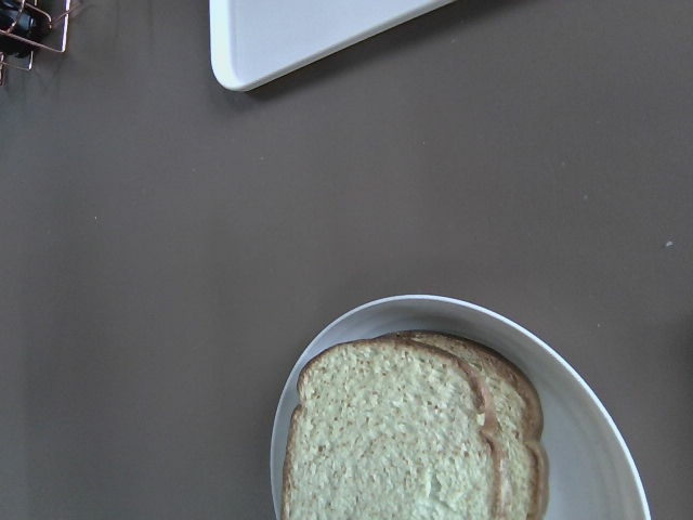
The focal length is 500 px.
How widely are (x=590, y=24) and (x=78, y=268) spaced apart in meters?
0.495

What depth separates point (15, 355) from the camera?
1.950 feet

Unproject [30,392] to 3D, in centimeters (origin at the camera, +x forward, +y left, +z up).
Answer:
(56.7, 36.0, -15.3)

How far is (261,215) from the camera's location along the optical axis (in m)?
0.361

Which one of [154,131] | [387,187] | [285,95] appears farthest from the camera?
[154,131]

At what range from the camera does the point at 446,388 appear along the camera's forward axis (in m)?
0.226

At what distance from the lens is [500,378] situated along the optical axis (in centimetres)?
23.5

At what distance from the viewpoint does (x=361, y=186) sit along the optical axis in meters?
0.311

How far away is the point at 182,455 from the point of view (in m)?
0.403

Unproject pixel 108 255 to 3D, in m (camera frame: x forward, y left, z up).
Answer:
(0.481, 0.230, 0.003)

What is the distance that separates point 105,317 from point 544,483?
16.20 inches

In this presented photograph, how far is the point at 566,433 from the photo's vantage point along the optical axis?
23.1 centimetres

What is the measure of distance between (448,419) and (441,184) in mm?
127

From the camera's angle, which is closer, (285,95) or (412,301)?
(412,301)

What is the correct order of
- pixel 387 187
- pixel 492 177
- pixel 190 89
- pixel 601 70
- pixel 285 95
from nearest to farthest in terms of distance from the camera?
1. pixel 601 70
2. pixel 492 177
3. pixel 387 187
4. pixel 285 95
5. pixel 190 89

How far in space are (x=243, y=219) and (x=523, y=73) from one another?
0.704 ft

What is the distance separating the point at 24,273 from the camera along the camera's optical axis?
0.590 metres

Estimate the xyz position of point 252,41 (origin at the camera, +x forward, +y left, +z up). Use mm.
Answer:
(372, 71, 161)

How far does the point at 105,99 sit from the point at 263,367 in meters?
0.328

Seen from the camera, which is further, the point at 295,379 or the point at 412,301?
the point at 295,379

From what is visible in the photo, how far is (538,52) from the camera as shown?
0.823 ft

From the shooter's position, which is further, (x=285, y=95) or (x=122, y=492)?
(x=122, y=492)

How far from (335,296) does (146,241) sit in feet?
0.704
